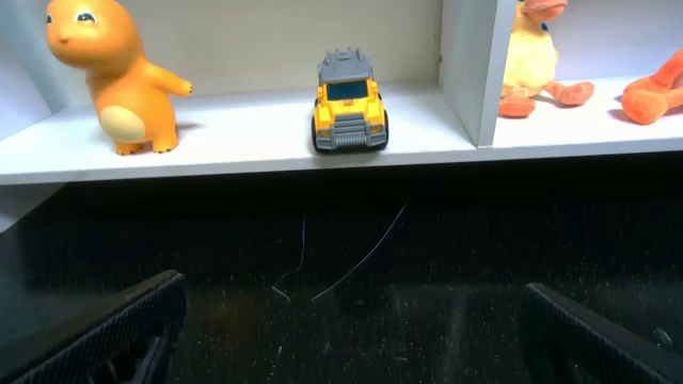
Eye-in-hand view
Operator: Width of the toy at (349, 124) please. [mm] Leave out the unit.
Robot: 52
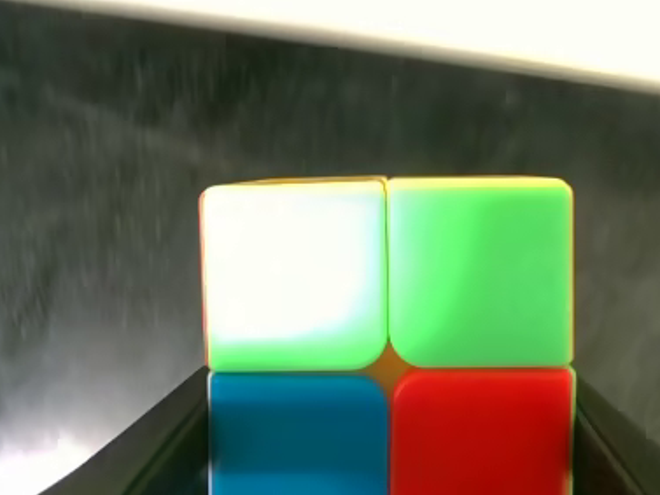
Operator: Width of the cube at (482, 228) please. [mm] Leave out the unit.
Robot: 27
